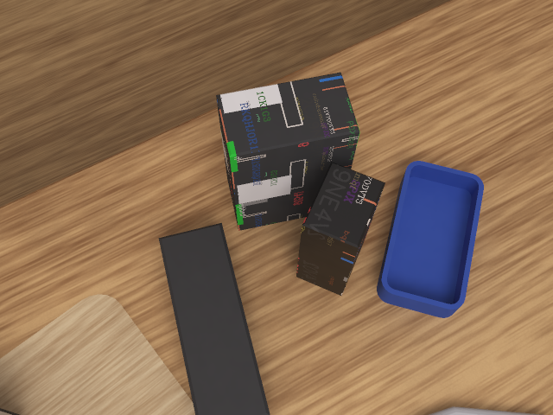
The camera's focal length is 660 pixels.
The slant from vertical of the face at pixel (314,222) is 88°.
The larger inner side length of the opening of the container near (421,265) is 0.07 m.
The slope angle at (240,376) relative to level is 0°.
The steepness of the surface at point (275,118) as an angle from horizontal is 0°.
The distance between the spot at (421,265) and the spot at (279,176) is 0.09 m.
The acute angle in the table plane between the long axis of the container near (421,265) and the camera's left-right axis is 74°.
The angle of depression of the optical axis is 66°.
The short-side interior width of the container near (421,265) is 0.03 m.
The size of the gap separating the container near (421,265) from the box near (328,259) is 0.01 m.
